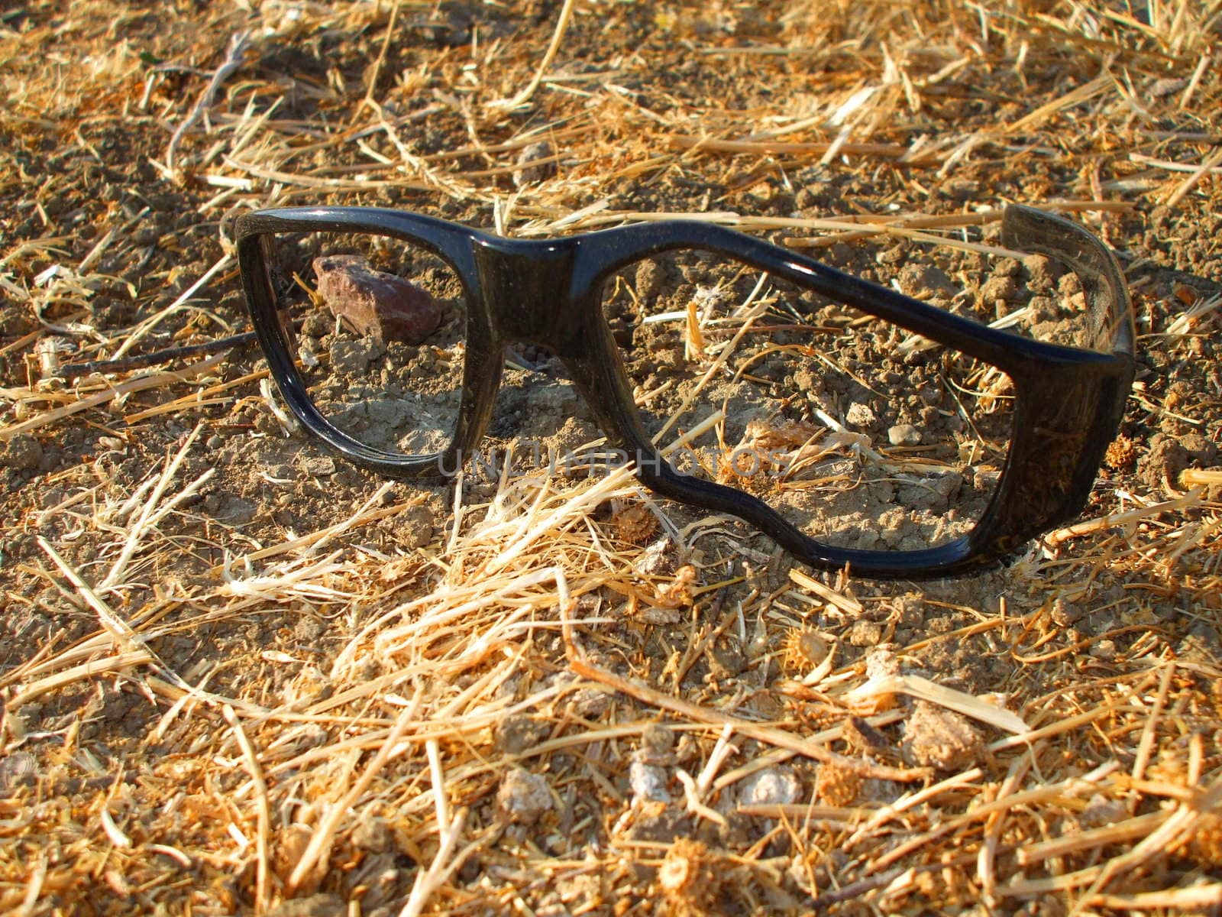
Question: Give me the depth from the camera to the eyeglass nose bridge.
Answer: 9.2 in

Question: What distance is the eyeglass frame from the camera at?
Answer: 9.4 in

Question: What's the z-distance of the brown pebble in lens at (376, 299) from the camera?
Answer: 11.1 in

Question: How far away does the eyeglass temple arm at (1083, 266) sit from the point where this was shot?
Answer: 10.2 in

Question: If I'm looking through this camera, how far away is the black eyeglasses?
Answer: 10.6 in

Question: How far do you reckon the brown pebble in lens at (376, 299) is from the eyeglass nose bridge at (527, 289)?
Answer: 2.2 in

